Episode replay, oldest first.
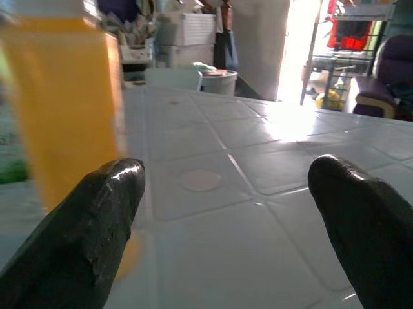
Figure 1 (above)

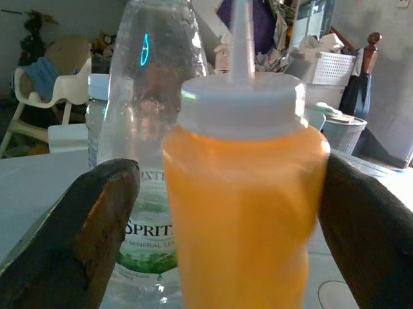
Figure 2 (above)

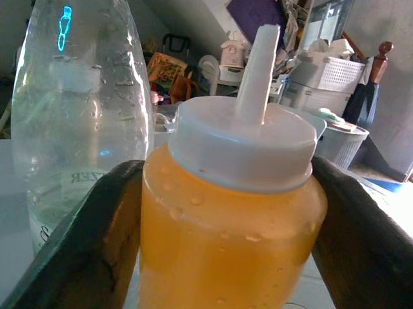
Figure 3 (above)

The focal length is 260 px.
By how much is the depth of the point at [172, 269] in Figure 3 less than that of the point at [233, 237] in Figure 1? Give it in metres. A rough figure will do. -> 0.13
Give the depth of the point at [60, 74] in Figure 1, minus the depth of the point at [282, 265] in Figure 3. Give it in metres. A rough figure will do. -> 0.05
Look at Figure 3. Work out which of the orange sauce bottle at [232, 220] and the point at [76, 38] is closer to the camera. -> orange sauce bottle at [232, 220]
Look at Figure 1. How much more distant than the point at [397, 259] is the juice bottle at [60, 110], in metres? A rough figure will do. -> 0.06
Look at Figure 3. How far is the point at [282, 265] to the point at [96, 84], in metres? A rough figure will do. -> 0.09
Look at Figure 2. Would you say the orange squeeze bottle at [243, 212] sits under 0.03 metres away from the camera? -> nope
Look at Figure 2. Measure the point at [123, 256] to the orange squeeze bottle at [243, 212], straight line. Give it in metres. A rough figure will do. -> 0.10
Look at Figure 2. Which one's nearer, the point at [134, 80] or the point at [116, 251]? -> point at [116, 251]
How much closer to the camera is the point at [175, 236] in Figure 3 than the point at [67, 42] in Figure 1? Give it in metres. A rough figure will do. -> 0.05
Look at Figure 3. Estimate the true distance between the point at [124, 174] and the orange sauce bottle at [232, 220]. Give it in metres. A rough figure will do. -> 0.03
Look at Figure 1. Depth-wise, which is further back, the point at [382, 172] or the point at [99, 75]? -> point at [382, 172]
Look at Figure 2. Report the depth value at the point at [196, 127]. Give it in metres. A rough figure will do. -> 0.07
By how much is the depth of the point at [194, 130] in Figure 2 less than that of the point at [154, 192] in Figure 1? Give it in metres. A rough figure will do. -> 0.19
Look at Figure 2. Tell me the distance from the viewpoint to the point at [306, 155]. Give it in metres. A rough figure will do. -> 0.07
